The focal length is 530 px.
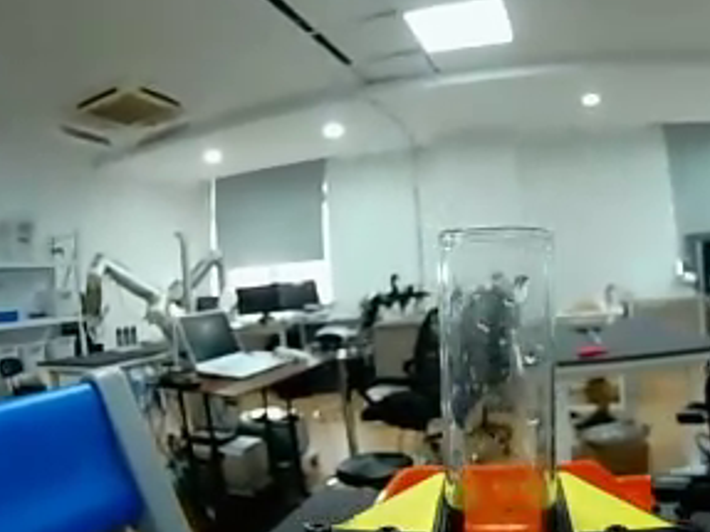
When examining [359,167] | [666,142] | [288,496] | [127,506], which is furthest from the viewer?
[359,167]

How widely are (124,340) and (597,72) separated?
12.787 ft

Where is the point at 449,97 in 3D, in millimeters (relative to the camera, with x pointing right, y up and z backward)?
(716, 1373, -4088)

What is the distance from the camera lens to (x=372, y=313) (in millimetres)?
2665

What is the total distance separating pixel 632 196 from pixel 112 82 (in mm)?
4742

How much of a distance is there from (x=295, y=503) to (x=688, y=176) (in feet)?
15.255

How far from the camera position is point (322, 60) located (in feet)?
11.500

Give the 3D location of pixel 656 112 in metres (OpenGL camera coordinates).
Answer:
(2.774, 1.513, -4.238)

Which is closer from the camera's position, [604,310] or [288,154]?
[604,310]

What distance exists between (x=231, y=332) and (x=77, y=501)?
233.0 cm

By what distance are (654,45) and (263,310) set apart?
4697mm

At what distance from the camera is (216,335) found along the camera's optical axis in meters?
2.355

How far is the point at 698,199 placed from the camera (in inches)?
173.44

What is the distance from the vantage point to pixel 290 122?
450.1cm

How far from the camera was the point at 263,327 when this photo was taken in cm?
552.7

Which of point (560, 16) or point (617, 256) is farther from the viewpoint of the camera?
point (617, 256)

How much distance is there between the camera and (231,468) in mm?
2413

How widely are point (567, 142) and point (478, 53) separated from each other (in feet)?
6.233

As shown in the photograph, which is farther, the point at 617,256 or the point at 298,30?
the point at 617,256

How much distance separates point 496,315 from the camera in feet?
0.272

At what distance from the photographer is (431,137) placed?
206.60 inches

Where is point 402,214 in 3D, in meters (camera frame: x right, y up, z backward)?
(0.481, 0.536, -5.439)

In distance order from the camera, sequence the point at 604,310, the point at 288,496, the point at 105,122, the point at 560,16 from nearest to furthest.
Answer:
the point at 288,496 < the point at 560,16 < the point at 604,310 < the point at 105,122
